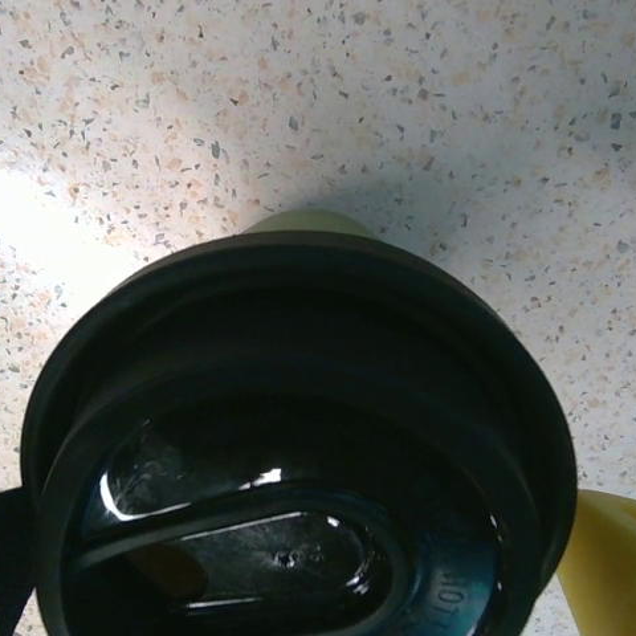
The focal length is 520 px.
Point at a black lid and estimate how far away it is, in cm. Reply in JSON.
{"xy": [294, 399], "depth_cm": 6.6}
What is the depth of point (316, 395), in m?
0.062
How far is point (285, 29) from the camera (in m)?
0.154
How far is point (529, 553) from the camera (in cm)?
7.0
